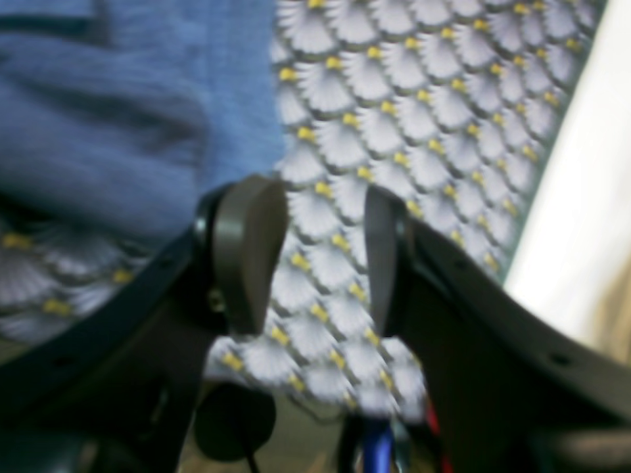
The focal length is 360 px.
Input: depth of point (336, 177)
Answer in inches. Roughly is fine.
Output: 8 inches, roughly.
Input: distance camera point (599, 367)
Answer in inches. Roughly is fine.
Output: It's about 2 inches away.
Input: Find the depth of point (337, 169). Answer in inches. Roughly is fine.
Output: It's roughly 8 inches from the lens.
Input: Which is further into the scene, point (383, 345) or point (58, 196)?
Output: The farther one is point (383, 345).
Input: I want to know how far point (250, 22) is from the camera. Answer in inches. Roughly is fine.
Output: It's about 6 inches away.
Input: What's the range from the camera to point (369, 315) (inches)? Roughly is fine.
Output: The camera is 8 inches from point (369, 315).
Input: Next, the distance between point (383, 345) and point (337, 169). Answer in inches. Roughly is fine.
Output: Roughly 4 inches in a straight line.
